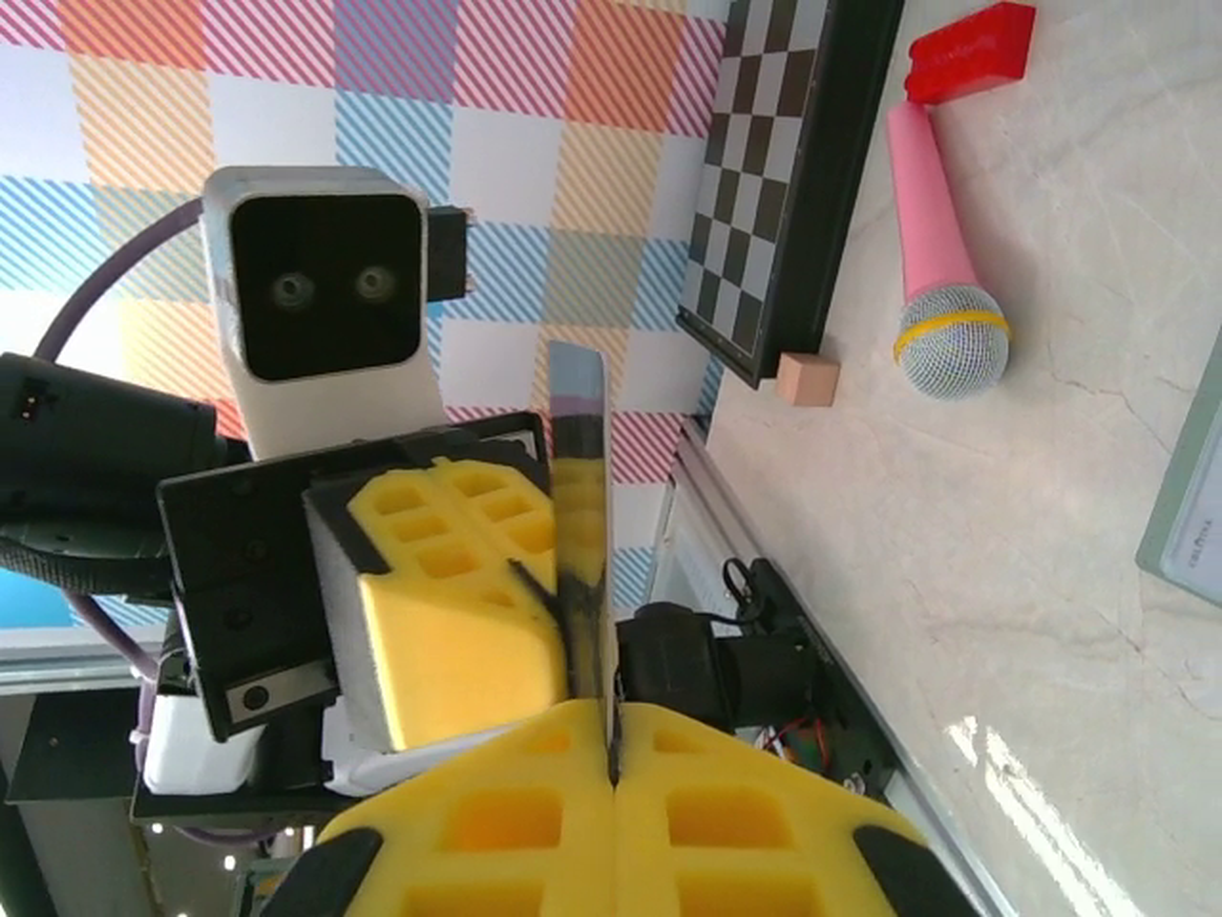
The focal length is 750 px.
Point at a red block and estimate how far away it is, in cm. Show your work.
Position in the image: (974, 56)
Opposite edges: (910, 74), (1032, 34)
Apparent size = sqrt((1032 - 910)^2 + (74 - 34)^2) = 128 px
Real size ≈ 6.0 cm
Distance = focal length * real size / apparent size = 750 * 6.0 / 128 = 35.2 cm
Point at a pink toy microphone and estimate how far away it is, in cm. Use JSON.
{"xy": [951, 344], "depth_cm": 34.3}
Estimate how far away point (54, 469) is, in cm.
20.5
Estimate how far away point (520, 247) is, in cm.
64.3
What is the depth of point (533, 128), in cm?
59.9
